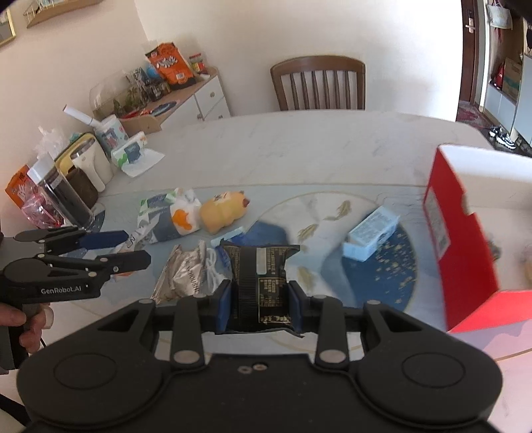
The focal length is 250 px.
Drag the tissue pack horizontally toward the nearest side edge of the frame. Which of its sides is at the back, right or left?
right

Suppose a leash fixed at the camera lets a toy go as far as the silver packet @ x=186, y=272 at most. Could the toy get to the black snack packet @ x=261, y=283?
yes

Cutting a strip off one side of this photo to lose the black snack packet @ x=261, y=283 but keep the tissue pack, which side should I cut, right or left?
right

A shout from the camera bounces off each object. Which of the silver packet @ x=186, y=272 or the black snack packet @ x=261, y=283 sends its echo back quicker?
the black snack packet

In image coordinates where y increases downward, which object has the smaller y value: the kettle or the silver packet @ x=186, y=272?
the kettle

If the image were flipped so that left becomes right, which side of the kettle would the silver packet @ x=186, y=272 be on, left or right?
left

